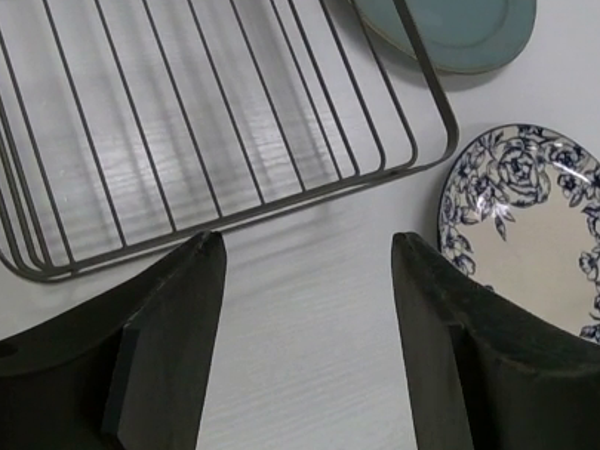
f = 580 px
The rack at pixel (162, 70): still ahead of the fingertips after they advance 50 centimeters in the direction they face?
No.
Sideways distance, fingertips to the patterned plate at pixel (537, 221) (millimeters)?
Probably 180 millimeters to the right.
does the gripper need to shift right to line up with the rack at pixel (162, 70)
No.
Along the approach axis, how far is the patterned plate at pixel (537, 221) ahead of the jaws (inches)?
Estimated 7.6 inches.
